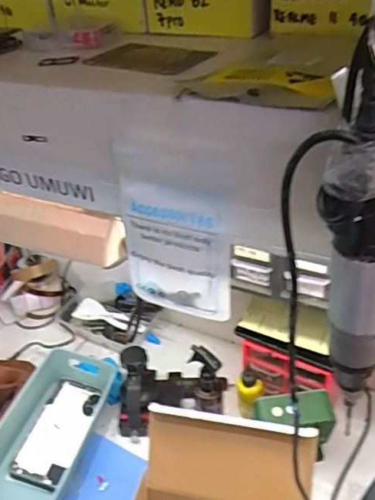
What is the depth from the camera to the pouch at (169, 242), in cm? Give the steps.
Opposite edges: (179, 189), (179, 312)
True size across the line of sight ~ 8.4 cm
Apparent size = 312 - 189 = 123 px
Focal length ~ 510 px
Depth = focal length * true size / apparent size = 510 * 8.4 / 123 = 34.8 cm
